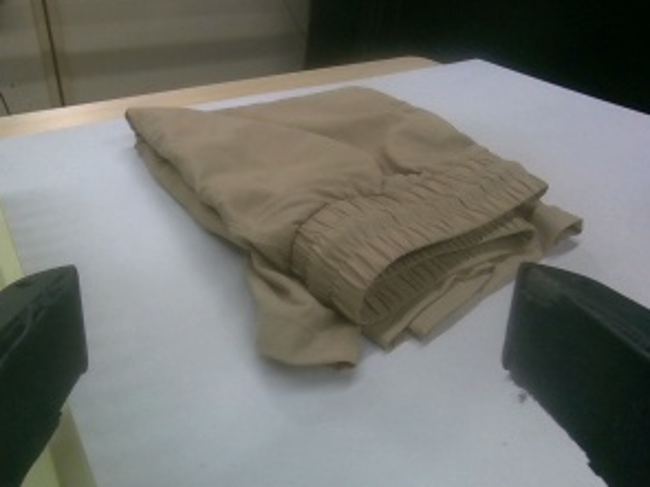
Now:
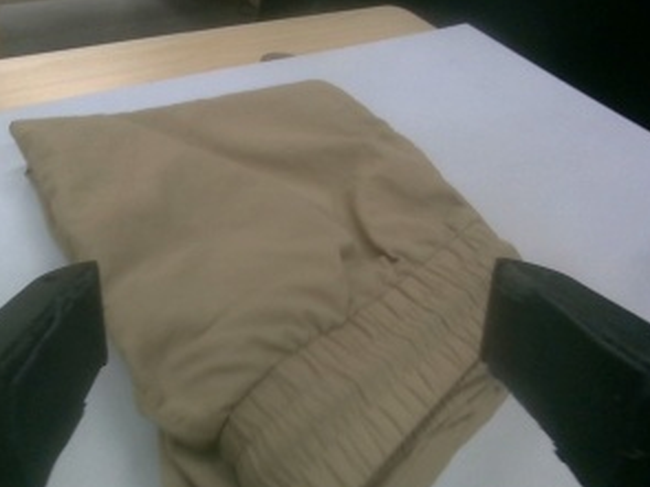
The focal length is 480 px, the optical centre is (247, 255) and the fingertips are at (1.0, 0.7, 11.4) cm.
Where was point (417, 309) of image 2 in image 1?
[438, 196]
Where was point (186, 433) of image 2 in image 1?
[268, 242]
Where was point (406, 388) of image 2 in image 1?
[430, 224]
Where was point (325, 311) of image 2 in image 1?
[364, 184]
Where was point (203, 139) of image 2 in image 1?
[265, 119]
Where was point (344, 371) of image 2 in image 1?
[382, 209]
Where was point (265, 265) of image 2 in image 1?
[317, 168]
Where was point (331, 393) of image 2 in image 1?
[373, 216]
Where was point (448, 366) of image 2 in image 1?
[465, 221]
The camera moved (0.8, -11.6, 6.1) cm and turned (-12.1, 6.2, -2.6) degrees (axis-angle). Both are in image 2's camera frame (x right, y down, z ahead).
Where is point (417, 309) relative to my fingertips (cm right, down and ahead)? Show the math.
Match in image 1: (438, 196)
Lens distortion: small
Without the rotation = (438, 196) rotated by (12.1, -6.2, 2.6) degrees = (392, 101)
Shift in y = 101 - 309 = -208 px
Pixels from centre = 101 - 255 = -154 px
Depth = (focal length · move down - pixels from centre · move ahead) / shift = (480 · (-11.6) - (-154) · 6.1) / (-208) = (-5568 - (-939.4)) / (-208) = -4628.6 / (-208) = 22.3 cm
Right of the camera = (x - centre x) · depth / focal length = (417 - 247) · 22.3 / 480 = 7.9 cm
Down from the camera = (y - centre y) · depth / focal length = (309 - 255) · 22.3 / 480 = 2.5 cm
Offset = (right, down, depth) - fingertips = (7.9, 2.5, 22.3) - (1.0, 0.7, 11.4) = (6.9, 1.8, 10.9) cm
Between the fingers? no
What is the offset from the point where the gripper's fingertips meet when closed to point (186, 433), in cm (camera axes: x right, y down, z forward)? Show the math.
Match in image 1: (268, 242)
Lens distortion: small
Without the rotation = (268, 242) rotated by (12.1, -6.2, 2.6) degrees = (219, 138)
Shift in y = 138 - 433 = -295 px
Pixels from centre = 138 - 255 = -117 px
Depth = (focal length · move down - pixels from centre · move ahead) / shift = (480 · (-11.6) - (-117) · 6.1) / (-295) = (-5568 - (-713.7)) / (-295) = -4854.3 / (-295) = 16.5 cm
Right of the camera = (x - centre x) · depth / focal length = (186 - 247) · 16.5 / 480 = -2.1 cm
Down from the camera = (y - centre y) · depth / focal length = (433 - 255) · 16.5 / 480 = 6.1 cm
Offset = (right, down, depth) - fingertips = (-2.1, 6.1, 16.5) - (1.0, 0.7, 11.4) = (-3.1, 5.4, 5.1) cm
Between the fingers? no
